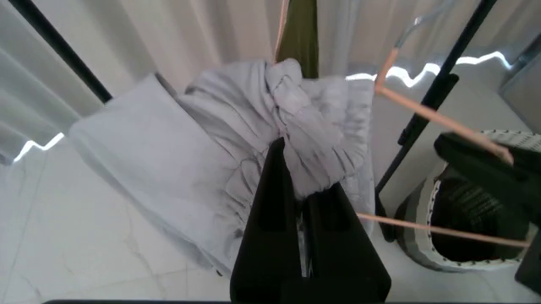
1. Seen from the camera, which is farther off, point (428,26) or point (125,264)? Reply in plain English.
Between point (428,26) and point (125,264), the object deeper in the scene is point (428,26).
2. what depth is point (269,31) at
Reply in plain English.
The photo places point (269,31) at a depth of 1.231 m.
3. Where along the depth axis is point (170,261), counting from the camera? Reply in plain English.
Measured from the camera, point (170,261) is 1.180 m away.
4. Estimate depth: point (144,279). Reply in plain English.
Measured from the camera, point (144,279) is 1.151 m away.
5. Camera distance of point (121,57)? Reply in plain English.
The distance between the lens and point (121,57) is 1.164 m.
